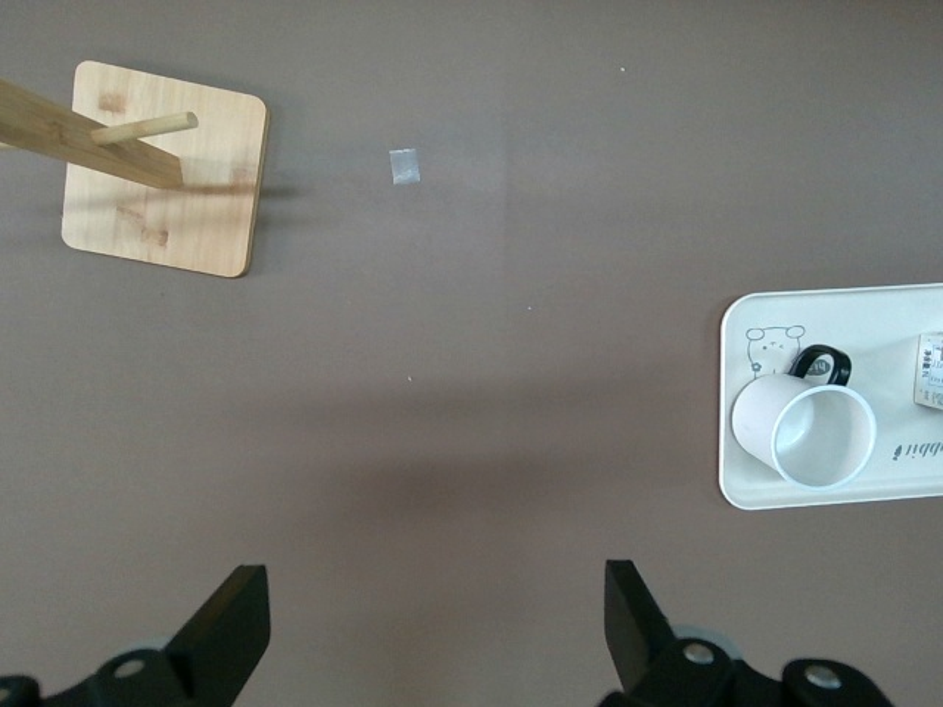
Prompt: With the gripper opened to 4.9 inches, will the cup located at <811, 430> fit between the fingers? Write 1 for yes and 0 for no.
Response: 1

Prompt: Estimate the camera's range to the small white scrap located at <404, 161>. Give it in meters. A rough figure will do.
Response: 0.51 meters.

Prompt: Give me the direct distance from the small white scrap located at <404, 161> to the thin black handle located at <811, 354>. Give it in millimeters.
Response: 417 millimeters.

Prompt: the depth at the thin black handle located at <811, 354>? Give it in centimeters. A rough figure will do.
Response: 53 centimeters.

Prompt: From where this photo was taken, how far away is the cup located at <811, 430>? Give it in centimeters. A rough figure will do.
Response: 56 centimeters.

